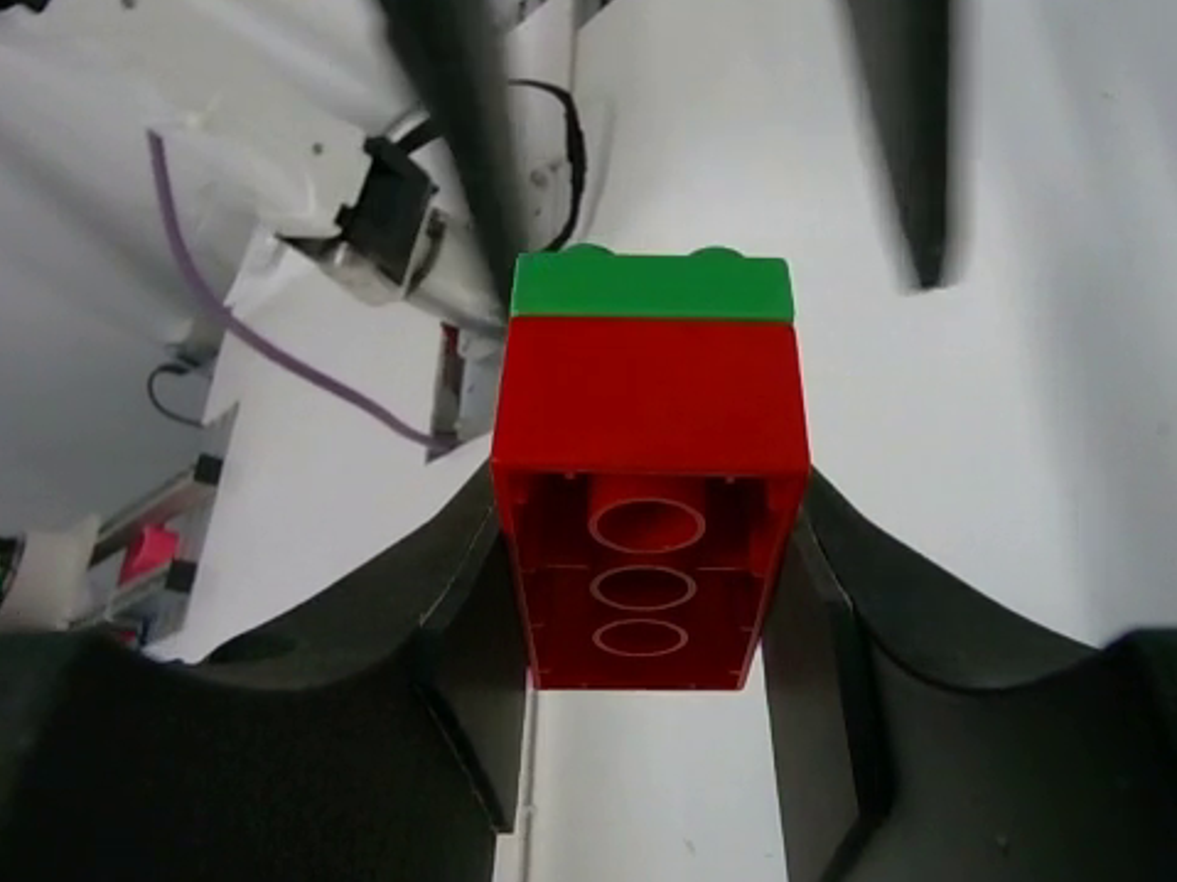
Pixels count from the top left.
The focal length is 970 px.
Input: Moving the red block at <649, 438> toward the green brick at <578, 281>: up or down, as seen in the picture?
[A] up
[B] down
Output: A
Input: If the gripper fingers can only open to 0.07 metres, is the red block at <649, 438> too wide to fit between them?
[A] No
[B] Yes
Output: A
